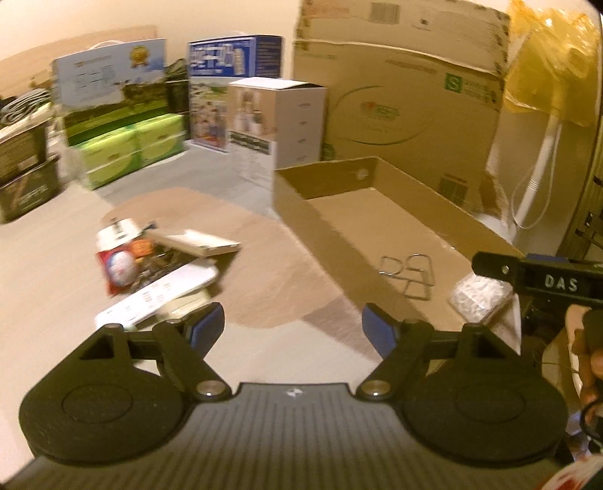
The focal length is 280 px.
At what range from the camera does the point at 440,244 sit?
39.0cm

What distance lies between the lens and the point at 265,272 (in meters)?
0.329

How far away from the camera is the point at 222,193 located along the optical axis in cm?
47.4

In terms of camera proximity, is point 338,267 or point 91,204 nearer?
point 338,267

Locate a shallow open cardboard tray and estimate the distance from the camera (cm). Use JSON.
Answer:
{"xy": [332, 234], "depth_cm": 29.9}

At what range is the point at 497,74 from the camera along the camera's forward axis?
0.294 m

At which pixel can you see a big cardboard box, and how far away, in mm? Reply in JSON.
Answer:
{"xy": [396, 94], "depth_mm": 410}

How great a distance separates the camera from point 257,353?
0.796ft

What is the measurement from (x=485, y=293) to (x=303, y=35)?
53.3 centimetres

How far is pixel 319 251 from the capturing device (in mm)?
336

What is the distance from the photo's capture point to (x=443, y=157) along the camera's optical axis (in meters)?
0.420

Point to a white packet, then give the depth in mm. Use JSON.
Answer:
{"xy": [479, 297], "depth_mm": 270}

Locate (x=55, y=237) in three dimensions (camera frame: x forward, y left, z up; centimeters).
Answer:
(34.3, 39.7, 0.2)

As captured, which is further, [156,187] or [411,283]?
[156,187]

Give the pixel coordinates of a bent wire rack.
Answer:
(408,274)

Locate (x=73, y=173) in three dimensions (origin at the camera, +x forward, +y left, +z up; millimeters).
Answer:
(495, 516, 151)

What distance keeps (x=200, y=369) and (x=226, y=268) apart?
268mm

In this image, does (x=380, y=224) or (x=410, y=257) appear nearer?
(x=410, y=257)

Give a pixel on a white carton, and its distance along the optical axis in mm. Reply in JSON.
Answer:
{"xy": [279, 120], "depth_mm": 416}

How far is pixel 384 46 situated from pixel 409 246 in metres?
0.335

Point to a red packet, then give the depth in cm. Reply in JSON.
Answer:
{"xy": [121, 267], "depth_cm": 26.6}

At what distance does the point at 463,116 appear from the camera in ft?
1.193

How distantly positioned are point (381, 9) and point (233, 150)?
0.385 metres
